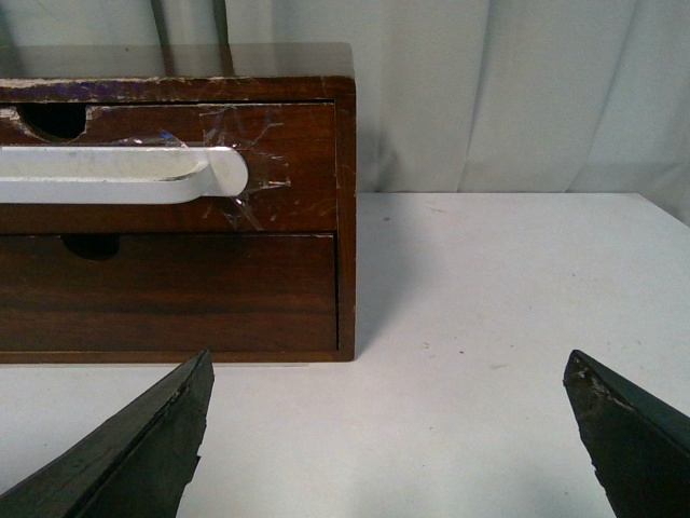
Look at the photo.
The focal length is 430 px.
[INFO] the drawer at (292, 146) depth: 10 inches
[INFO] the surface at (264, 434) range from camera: 11 inches
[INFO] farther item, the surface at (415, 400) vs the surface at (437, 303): the surface at (437, 303)
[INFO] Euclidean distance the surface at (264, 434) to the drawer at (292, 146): 7 inches
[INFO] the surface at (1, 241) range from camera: 11 inches
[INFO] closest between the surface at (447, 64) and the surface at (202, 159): the surface at (202, 159)
